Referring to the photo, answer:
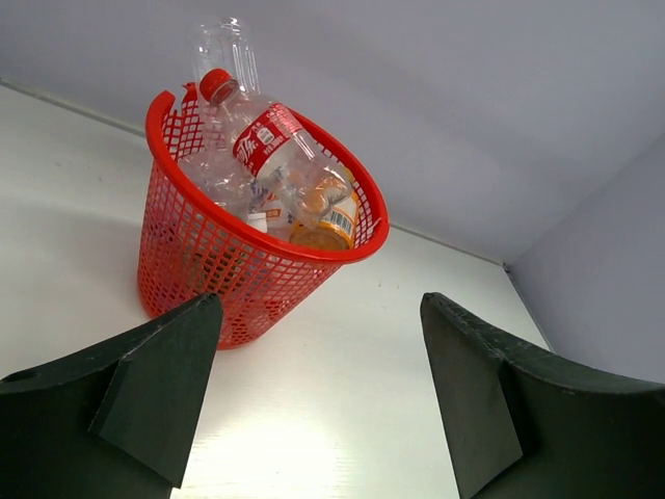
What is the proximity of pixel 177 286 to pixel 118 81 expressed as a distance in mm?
432

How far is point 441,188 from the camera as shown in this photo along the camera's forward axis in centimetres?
90.5

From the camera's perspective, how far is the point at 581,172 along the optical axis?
36.59 inches

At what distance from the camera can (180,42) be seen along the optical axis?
24.22 inches

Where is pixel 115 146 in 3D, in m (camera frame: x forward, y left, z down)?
(0.622, 0.339, -0.168)

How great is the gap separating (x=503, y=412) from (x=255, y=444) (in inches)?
15.63

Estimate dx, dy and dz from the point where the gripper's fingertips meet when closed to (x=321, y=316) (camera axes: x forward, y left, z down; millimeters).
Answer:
(447, 14, 73)

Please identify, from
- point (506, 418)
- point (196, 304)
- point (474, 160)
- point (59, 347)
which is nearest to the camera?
point (506, 418)

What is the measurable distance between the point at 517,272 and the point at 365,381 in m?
0.72

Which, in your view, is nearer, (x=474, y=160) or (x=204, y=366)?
(x=204, y=366)

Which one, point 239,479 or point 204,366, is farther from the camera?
point 239,479

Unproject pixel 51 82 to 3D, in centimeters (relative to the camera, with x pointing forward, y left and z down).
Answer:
(62.4, 44.1, -26.8)

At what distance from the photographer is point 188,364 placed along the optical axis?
118mm

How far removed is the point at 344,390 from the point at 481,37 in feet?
2.00

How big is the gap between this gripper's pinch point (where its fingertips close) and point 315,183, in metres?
0.23

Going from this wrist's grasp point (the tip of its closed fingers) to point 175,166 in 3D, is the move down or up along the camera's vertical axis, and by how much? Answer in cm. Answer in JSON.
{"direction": "up", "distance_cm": 8.5}

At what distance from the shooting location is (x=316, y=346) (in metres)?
0.55

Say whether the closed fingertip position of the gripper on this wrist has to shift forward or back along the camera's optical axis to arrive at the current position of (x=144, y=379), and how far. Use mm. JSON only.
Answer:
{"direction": "back", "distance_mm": 59}

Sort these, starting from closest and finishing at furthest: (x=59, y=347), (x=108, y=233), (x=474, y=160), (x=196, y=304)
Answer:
(x=196, y=304), (x=59, y=347), (x=108, y=233), (x=474, y=160)

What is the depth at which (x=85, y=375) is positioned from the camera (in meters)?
0.07

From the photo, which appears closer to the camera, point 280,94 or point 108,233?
point 108,233

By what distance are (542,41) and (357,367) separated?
63.4cm

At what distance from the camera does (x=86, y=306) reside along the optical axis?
42.9cm

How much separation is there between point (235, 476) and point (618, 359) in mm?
815

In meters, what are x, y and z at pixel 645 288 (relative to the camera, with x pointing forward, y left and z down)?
(0.821, -0.634, 0.068)

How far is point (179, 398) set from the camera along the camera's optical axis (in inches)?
4.36

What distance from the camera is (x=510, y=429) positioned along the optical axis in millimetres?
75
